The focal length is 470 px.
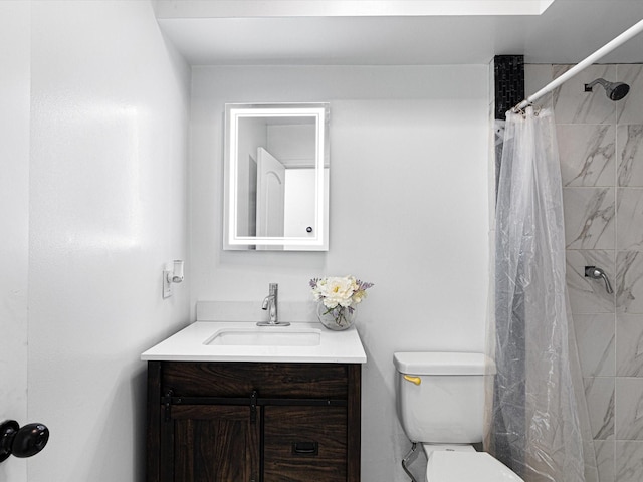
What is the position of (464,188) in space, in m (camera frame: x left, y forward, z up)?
(-0.67, 2.22, 0.25)

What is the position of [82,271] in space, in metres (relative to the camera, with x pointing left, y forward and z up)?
(0.63, 1.25, -0.08)

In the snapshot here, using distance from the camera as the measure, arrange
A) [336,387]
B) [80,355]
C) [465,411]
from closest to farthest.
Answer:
[80,355] < [336,387] < [465,411]

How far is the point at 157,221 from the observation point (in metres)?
1.81

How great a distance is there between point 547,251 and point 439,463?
0.89 metres

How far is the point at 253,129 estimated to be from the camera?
2227 mm

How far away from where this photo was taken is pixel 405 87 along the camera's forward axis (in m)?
2.23

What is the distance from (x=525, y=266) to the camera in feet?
5.96

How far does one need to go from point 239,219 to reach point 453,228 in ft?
3.30

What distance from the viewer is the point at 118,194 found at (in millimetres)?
1454

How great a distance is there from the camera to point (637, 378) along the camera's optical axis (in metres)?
2.17

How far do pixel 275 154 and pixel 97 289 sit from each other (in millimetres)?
1118

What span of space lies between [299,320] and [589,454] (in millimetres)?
1355

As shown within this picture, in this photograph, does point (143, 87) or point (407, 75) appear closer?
point (143, 87)

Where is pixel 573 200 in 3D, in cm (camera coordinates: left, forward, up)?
(-116, 218, 19)

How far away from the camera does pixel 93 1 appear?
1291 millimetres

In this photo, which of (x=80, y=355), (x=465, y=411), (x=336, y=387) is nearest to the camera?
(x=80, y=355)

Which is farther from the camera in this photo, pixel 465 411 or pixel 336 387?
pixel 465 411

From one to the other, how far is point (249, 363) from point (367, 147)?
3.78 ft

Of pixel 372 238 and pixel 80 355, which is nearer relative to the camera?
pixel 80 355

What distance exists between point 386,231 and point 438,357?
614mm

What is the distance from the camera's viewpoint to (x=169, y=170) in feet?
6.39

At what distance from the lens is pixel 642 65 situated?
2.19 meters
